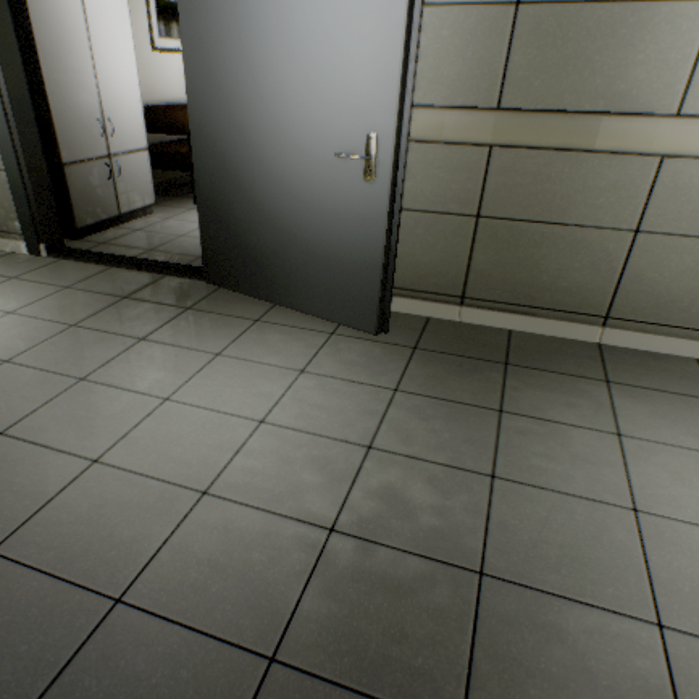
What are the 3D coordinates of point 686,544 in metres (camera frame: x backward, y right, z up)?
(-1.79, 1.14, -0.67)

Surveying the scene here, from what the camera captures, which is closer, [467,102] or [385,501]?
[385,501]

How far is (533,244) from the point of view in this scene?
3112 millimetres

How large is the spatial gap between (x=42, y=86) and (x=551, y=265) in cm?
400

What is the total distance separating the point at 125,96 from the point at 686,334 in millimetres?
4961

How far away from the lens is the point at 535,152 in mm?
2927

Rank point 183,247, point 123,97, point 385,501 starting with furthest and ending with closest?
point 123,97 > point 183,247 > point 385,501

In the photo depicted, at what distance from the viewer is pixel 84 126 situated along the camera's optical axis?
451 centimetres

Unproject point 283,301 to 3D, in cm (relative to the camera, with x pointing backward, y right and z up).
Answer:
(-338, -44, 30)

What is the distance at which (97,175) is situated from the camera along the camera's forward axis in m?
4.73

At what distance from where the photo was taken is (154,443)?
209 cm

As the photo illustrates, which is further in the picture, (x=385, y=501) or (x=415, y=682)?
(x=385, y=501)

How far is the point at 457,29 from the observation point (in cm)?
281

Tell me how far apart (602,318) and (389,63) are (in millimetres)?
1833

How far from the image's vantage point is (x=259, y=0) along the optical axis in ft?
9.01

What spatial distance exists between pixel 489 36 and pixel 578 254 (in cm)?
120

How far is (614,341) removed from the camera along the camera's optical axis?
10.4ft

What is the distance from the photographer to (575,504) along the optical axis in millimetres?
1936

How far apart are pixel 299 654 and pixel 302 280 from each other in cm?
228

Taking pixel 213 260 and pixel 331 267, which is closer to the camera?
pixel 331 267

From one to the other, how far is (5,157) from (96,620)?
3.86 meters

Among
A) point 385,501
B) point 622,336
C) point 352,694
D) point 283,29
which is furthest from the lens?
point 622,336

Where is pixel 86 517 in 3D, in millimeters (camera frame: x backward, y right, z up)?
(-1696, -926, -592)
